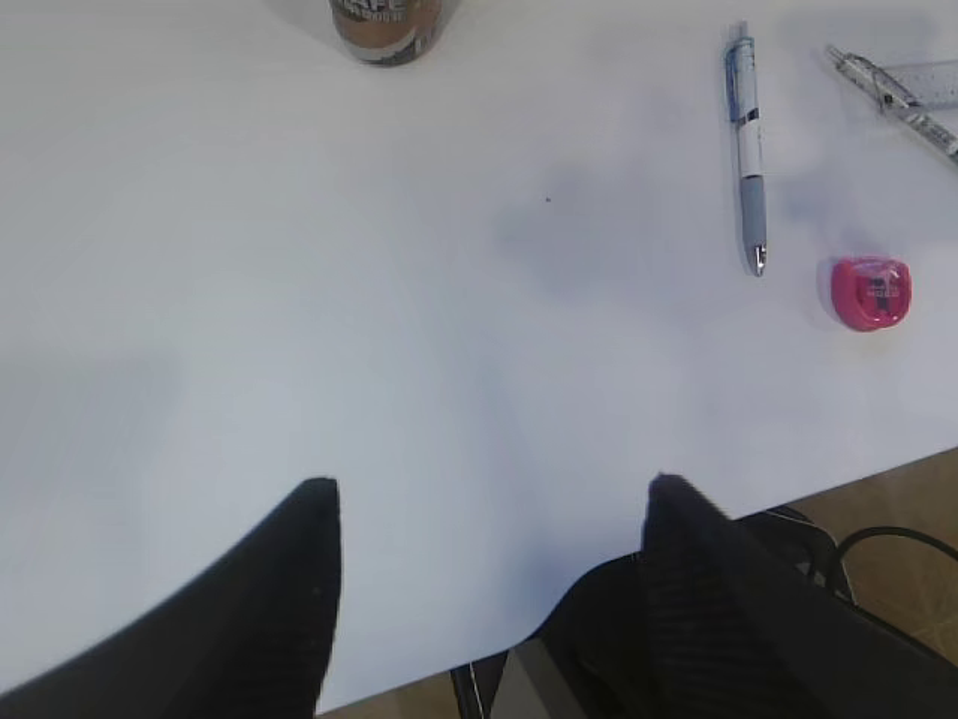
Along the gripper's pointing direction, the pen @ (740, 59) lies ahead of the fingertips by 34.8 centimetres.
The sideways and vertical offset from the gripper's axis to the pen @ (740, 59) is 14.3 centimetres right and 6.8 centimetres up.
Right now, the coffee bottle @ (383, 30) is 31.2 centimetres from the gripper tips.
